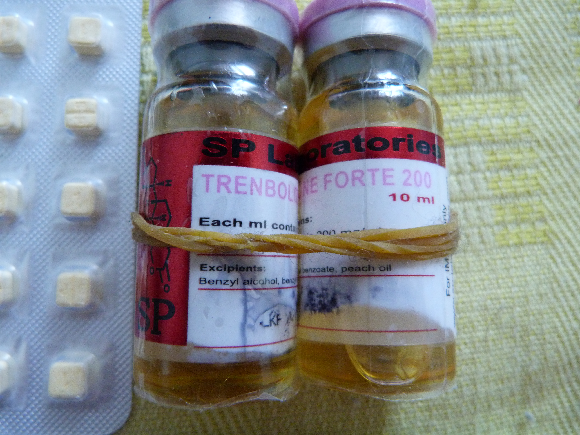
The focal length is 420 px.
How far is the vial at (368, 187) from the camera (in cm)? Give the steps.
Endpoints: (378, 9), (375, 398)
Physical size ~ 6.0 cm
Apparent size = sqrt((378 - 375)**2 + (398 - 9)**2) = 389 px
Depth = focal length * physical size / apparent size = 420 * 6.0 / 389 = 6.5 cm
